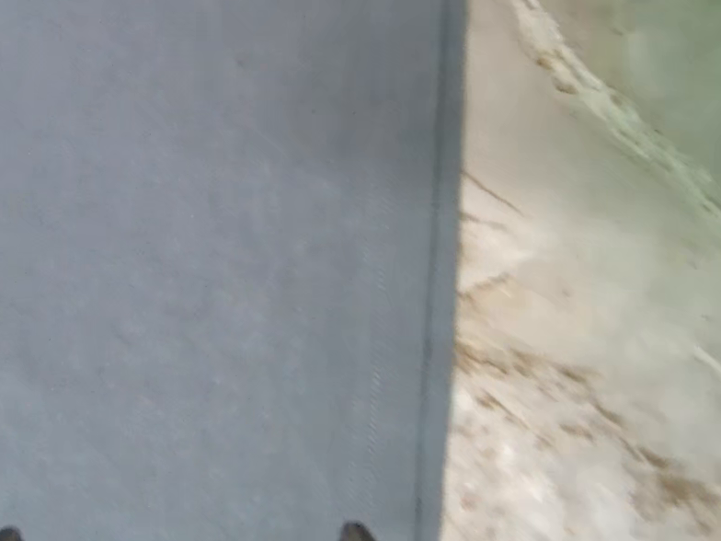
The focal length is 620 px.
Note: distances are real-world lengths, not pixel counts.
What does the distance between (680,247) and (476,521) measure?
0.107 m

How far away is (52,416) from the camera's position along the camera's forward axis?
9.04 inches

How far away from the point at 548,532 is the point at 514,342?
56 mm

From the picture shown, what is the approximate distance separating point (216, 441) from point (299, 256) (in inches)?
2.81

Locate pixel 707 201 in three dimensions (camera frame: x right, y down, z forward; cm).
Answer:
(10.6, -2.3, 24.1)

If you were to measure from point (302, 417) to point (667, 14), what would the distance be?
0.597ft

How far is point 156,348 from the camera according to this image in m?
0.232

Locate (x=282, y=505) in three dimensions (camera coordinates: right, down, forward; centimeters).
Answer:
(-3.0, 7.8, 23.1)

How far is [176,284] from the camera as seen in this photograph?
0.768 ft

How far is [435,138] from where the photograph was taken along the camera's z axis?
0.240m

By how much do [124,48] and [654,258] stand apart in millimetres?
206

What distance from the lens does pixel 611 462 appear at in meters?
0.235

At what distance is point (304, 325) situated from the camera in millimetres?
234

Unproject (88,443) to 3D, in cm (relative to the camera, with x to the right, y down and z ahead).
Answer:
(-10.6, 6.4, 23.0)

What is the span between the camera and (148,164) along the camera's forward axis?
23.6 cm

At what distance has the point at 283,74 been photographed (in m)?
0.240

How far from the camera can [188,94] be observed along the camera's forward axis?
23.9 cm

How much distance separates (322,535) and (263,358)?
0.195 ft
